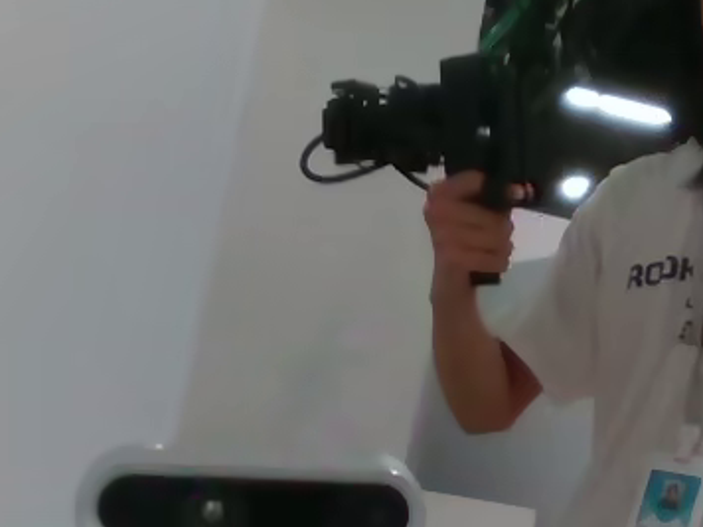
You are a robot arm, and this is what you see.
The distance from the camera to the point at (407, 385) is 164.7 centimeters.
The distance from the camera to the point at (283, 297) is 160.9 centimeters.
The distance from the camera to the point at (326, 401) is 161.8 centimeters.
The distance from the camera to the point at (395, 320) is 165.1 centimeters.
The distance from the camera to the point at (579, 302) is 114.2 centimeters.
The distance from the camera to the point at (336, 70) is 165.5 centimeters.
